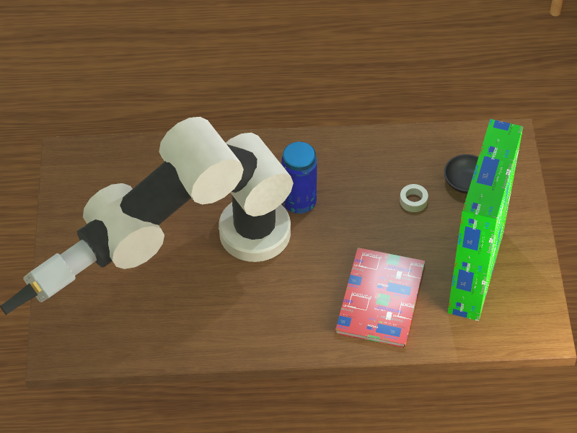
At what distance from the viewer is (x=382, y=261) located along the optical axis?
2.68 m

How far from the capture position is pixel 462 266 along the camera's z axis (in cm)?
250.1

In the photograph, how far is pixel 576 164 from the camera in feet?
12.08

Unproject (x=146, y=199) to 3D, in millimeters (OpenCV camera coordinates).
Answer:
(-238, -28, 2478)

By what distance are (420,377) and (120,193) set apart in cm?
106.5

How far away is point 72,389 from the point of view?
10.863 ft

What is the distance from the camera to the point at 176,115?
378.6 cm

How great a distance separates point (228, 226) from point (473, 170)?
0.48 m

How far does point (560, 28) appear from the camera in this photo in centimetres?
395.7

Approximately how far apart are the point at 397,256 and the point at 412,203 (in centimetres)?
11.9

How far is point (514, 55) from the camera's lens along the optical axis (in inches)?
153.59

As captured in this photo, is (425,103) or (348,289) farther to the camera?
(425,103)

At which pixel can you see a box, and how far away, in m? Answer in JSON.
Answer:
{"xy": [484, 219], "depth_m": 2.381}

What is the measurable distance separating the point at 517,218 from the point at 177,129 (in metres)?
0.69

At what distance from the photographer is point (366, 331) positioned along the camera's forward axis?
8.497 ft

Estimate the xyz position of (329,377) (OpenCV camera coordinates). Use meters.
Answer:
(0.091, 0.360, 3.324)

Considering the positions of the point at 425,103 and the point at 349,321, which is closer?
the point at 349,321
